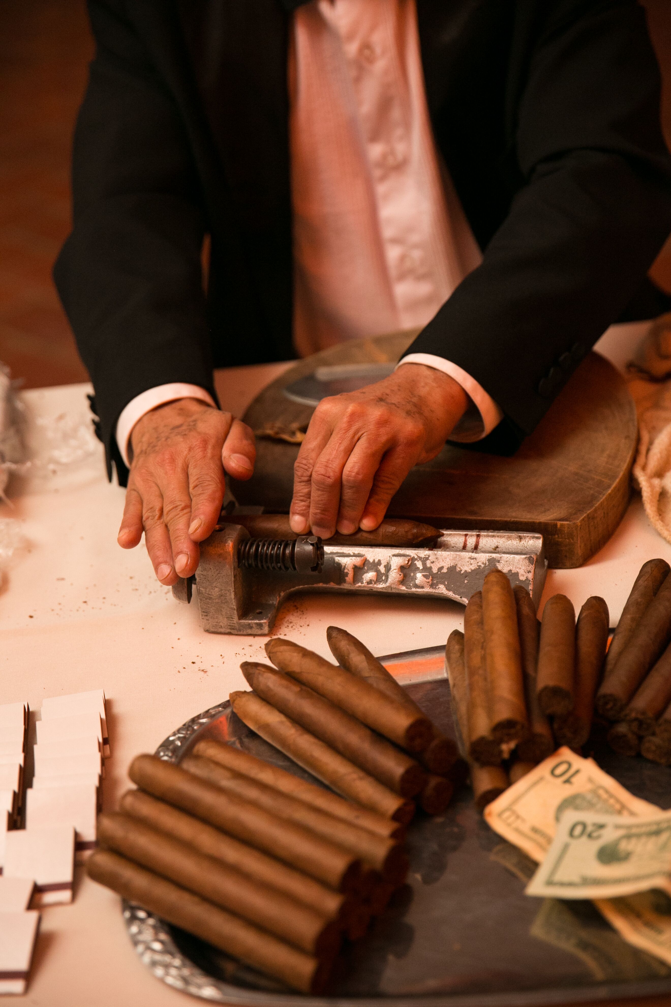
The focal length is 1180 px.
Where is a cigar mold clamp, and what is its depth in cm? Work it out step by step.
Pixel: (356, 570)
Edge pixels: (175, 585), (543, 558)
Size in pixels = sqrt((543 - 175)^2 + (585 - 558)^2) = 369 px
Real size ≈ 28.3 cm
Depth = focal length * real size / size in pixels = 1180 * 28.3 / 369 = 90.5 cm
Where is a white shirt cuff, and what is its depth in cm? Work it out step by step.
Pixel: (476, 394)
Edge pixels: (427, 353), (490, 433)
Size in pixels = sqrt((490 - 427)^2 + (433 - 353)^2) = 102 px
Real size ≈ 8.7 cm
Depth = focal length * real size / size in pixels = 1180 * 8.7 / 102 = 100.6 cm
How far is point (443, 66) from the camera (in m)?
1.18
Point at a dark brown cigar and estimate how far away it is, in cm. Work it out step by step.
Pixel: (209, 922)
Edge pixels: (89, 860), (326, 983)
Size in pixels = sqrt((326 - 89)^2 + (983 - 860)^2) = 267 px
Real size ≈ 15.2 cm
Depth = focal length * real size / size in pixels = 1180 * 15.2 / 267 = 67.2 cm
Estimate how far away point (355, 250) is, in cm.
133.0
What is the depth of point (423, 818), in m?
0.74
